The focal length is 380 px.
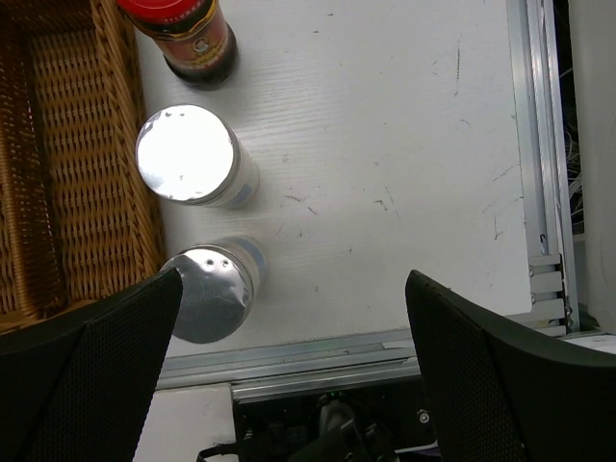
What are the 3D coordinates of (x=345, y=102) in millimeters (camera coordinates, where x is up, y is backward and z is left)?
(130, -364, -36)

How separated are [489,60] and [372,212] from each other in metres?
0.190

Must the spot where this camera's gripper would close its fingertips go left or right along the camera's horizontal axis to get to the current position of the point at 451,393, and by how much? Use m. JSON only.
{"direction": "right", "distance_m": 0.046}

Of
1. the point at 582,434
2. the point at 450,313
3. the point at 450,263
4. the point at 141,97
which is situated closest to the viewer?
the point at 582,434

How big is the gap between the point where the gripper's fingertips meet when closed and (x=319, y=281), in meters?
0.225

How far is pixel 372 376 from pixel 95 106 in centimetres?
37.3

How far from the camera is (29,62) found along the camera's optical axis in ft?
1.117

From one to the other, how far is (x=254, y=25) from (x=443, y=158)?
223 mm

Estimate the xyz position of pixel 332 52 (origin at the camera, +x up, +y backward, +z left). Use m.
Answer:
(0.178, -0.361, -0.023)

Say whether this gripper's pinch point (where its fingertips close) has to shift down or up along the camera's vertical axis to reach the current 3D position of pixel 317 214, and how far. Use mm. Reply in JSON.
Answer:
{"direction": "up", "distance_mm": 39}

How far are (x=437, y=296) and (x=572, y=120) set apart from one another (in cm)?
42.1

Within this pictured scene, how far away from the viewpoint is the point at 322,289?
0.373 meters

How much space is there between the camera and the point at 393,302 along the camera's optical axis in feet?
1.236

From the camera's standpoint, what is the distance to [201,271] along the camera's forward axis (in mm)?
216

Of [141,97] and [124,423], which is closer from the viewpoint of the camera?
[124,423]

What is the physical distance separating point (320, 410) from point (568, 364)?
323 millimetres

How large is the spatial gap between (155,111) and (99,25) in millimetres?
80

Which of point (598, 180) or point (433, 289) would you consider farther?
point (598, 180)

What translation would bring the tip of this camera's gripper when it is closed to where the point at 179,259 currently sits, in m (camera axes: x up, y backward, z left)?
(0.004, -0.066, 0.067)

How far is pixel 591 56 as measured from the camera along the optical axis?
1.272 ft

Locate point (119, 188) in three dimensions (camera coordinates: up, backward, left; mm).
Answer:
(45, -350, 176)

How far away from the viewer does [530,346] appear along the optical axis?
76 millimetres

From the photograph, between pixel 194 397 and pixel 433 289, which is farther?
pixel 194 397

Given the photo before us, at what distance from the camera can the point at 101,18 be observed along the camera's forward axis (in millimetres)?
293

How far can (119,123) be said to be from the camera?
299 millimetres

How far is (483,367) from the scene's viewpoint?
0.084m

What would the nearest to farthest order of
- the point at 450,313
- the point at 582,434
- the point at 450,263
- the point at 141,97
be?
the point at 582,434, the point at 450,313, the point at 141,97, the point at 450,263
